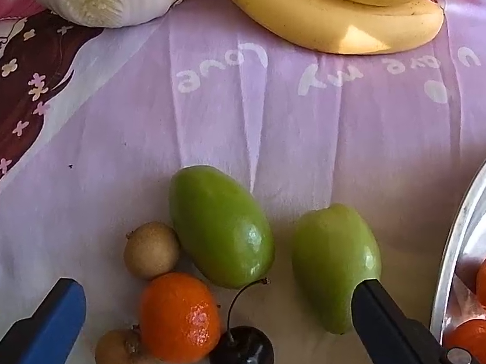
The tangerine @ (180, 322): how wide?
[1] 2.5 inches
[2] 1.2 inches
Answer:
2
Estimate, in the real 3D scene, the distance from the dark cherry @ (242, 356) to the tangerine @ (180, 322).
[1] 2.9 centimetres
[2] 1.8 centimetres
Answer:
1
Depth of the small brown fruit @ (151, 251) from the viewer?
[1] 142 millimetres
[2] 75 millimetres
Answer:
1
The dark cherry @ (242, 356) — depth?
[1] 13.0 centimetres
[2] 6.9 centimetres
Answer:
1
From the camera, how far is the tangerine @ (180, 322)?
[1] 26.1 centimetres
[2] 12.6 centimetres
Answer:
2
